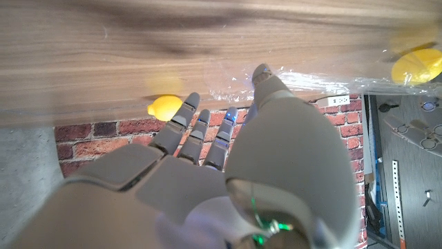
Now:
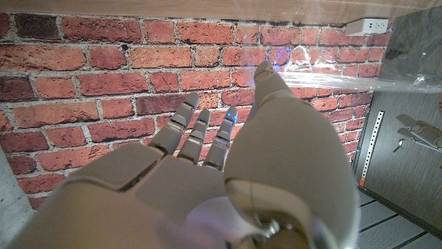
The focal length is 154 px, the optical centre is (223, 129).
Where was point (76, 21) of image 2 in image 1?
[127, 123]
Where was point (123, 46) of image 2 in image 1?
[153, 134]
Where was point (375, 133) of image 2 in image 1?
[396, 184]
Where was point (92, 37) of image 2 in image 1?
[135, 131]
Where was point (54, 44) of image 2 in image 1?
[112, 138]
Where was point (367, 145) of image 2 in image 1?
[393, 198]
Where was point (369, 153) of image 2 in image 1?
[398, 208]
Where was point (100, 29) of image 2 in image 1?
[140, 125]
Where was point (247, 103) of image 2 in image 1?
hidden
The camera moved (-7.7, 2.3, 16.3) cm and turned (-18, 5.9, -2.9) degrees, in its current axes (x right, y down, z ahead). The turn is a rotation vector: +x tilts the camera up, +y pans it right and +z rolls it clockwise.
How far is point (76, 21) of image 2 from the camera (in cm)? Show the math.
Match in image 1: (127, 123)
Lens distortion: small, but non-square pixels can throw off triangulation
Depth by eye ≈ 41.7 cm
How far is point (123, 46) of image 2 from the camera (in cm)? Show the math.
Match in image 1: (153, 134)
Lens distortion: small, but non-square pixels can throw off triangulation
Depth by eye ≈ 45.9 cm
